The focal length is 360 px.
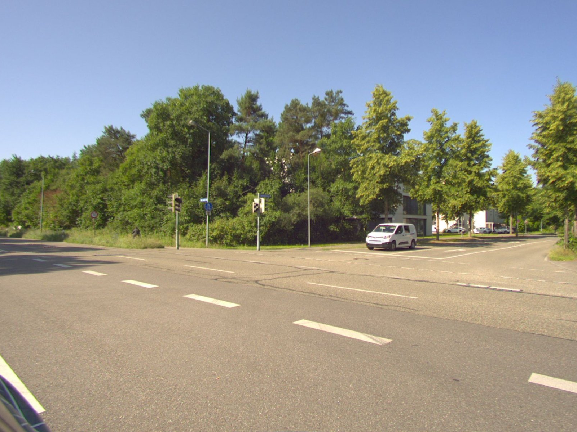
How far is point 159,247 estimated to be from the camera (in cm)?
2444

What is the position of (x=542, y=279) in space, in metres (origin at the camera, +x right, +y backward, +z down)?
(8.08, -11.33, 1.96)

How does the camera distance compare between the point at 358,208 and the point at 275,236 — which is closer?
the point at 275,236

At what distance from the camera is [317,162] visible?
37075 mm

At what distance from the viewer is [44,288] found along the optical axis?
827 cm

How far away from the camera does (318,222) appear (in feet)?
111

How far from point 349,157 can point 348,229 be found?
7.31 meters

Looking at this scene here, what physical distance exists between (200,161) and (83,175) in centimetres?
2337

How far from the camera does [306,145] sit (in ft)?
155

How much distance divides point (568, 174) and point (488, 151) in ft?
83.0

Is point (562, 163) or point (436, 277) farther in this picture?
point (562, 163)

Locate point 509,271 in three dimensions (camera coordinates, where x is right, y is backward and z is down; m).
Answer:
(8.23, -13.29, 2.04)

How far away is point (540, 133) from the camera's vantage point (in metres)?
23.7

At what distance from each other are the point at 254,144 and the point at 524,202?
4160cm

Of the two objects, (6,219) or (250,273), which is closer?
(250,273)

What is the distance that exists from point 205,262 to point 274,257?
4.63 m

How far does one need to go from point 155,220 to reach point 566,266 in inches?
1218

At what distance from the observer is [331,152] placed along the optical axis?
3400 centimetres

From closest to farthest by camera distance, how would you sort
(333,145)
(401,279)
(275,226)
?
(401,279) < (275,226) < (333,145)

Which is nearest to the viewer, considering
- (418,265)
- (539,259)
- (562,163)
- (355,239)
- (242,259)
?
(418,265)

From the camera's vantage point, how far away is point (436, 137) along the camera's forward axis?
38.2 metres

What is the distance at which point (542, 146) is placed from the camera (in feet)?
77.7

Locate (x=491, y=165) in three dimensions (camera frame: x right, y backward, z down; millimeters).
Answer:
(25504, -44759, -6148)
